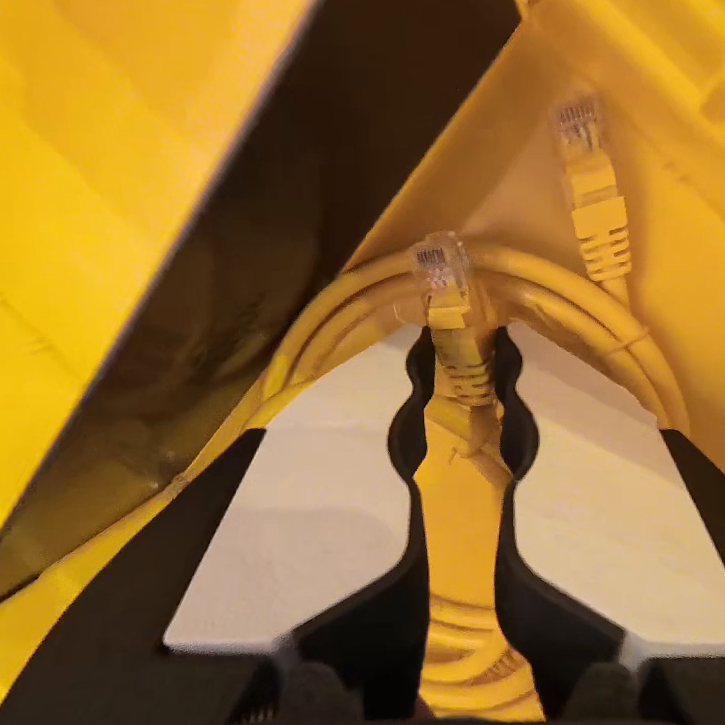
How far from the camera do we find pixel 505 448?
4.02 inches

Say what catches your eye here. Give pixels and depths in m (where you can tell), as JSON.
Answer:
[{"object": "black divider", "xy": [330, 213], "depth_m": 0.120}, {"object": "yellow bin", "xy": [32, 10], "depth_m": 0.187}, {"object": "coiled yellow ethernet cord", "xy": [592, 308]}]

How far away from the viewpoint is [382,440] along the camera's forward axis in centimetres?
9.2

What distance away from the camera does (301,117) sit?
8.7 cm

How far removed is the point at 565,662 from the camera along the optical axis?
0.065 metres

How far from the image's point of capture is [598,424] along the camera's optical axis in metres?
0.089

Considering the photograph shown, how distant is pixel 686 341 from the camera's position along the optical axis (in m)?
0.127

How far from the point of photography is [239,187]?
8.9 centimetres

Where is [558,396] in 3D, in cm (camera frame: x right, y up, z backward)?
(3.6, -0.6, -9.6)

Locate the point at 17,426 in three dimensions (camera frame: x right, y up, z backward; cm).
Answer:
(-10.3, -2.0, -19.9)

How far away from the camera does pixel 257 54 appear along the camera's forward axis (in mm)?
159
